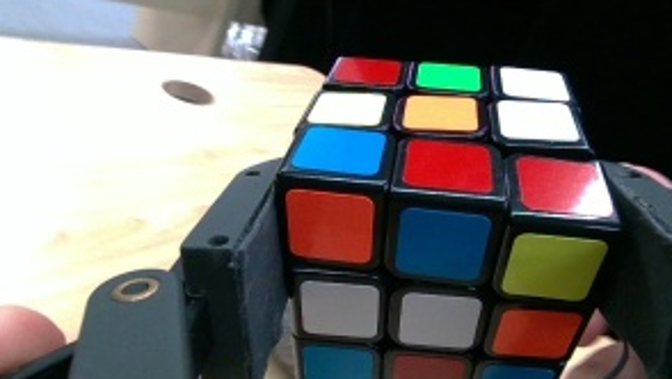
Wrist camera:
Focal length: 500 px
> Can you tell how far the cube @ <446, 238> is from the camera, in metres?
roughly 0.085m
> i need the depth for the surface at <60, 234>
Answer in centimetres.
roughly 27.5cm
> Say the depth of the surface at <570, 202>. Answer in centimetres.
roughly 8.1cm
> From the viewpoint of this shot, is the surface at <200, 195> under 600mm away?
yes
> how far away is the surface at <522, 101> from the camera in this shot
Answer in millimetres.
roughly 106mm
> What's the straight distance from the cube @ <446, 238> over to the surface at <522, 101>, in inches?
roughly 1.6in
